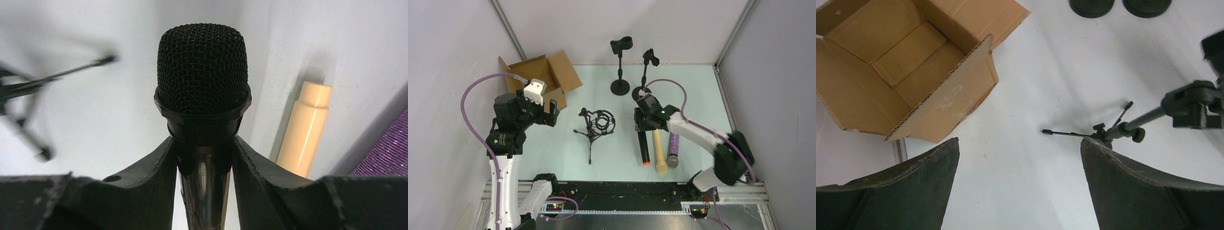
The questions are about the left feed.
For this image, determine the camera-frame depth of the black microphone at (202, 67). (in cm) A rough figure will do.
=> 9
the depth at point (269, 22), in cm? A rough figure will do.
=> 20
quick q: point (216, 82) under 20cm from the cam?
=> Yes.
